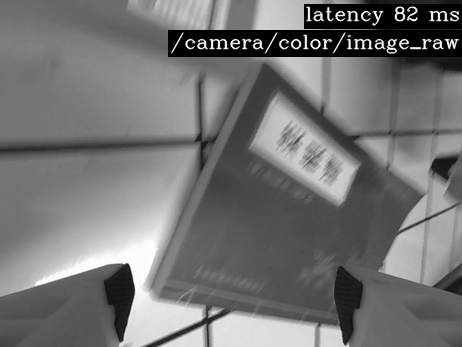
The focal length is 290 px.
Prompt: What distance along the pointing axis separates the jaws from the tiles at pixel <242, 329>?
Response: 4.7 centimeters

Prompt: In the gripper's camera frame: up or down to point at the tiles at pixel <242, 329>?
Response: Down

